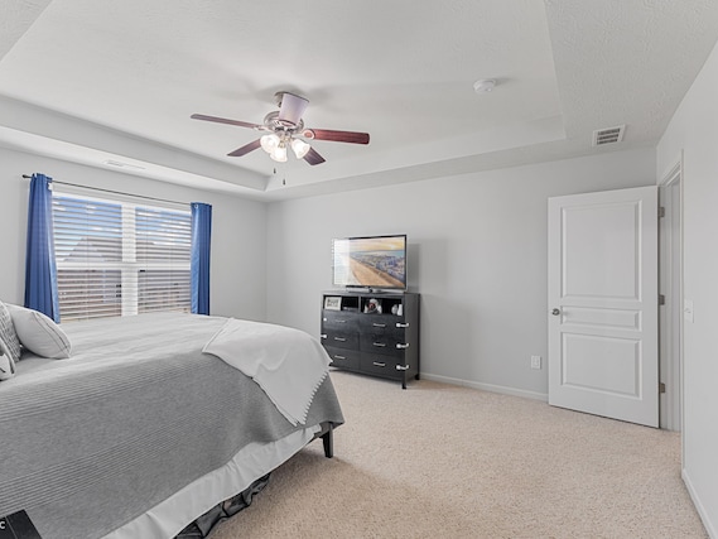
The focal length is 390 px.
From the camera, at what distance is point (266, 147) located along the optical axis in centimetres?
275

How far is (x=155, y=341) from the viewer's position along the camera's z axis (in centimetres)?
210

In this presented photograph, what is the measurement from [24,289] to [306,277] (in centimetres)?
301

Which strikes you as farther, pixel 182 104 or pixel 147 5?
pixel 182 104

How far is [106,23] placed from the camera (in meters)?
1.91

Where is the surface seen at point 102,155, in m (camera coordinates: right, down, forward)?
(-2.32, -1.03, 3.44)

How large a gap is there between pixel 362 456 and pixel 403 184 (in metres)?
3.03

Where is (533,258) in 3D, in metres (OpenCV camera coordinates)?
(1.69, -0.11, 3.78)

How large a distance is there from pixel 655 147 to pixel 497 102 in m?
1.48

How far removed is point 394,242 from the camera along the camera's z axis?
14.3ft

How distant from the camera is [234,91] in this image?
265 cm

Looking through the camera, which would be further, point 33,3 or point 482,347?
point 482,347

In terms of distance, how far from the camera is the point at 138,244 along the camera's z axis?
14.2 feet

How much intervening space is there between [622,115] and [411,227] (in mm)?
2262

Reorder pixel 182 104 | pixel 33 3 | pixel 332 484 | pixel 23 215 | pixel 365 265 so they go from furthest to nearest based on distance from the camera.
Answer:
pixel 365 265
pixel 23 215
pixel 182 104
pixel 332 484
pixel 33 3

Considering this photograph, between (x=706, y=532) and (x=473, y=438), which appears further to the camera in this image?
(x=473, y=438)

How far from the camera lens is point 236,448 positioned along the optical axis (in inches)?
75.2

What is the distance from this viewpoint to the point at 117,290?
13.6 ft

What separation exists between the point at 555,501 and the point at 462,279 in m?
2.36

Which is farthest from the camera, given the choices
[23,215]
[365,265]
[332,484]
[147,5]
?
[365,265]

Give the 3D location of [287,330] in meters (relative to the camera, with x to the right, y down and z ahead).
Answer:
(-0.47, 0.39, 2.49)

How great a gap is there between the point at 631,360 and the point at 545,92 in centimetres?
224

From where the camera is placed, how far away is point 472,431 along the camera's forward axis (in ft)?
9.82
